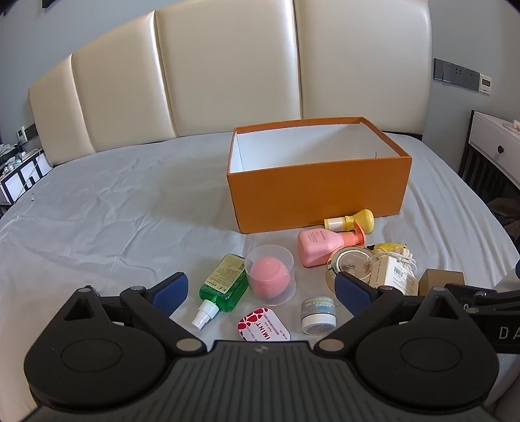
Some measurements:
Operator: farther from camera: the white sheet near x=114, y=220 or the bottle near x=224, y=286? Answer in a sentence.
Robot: Of the two, the white sheet near x=114, y=220 and the bottle near x=224, y=286, the farther is the white sheet.
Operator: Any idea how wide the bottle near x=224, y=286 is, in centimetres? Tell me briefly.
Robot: The bottle near x=224, y=286 is approximately 5.1 centimetres in width.
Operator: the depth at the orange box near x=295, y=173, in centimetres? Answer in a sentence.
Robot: The orange box near x=295, y=173 is at a depth of 33.9 centimetres.
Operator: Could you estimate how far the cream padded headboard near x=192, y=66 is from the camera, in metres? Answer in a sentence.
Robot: The range from the camera to the cream padded headboard near x=192, y=66 is 0.662 metres.
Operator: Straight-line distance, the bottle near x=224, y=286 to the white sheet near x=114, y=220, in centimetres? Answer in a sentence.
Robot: The segment joining the bottle near x=224, y=286 and the white sheet near x=114, y=220 has a length of 34.5 centimetres.
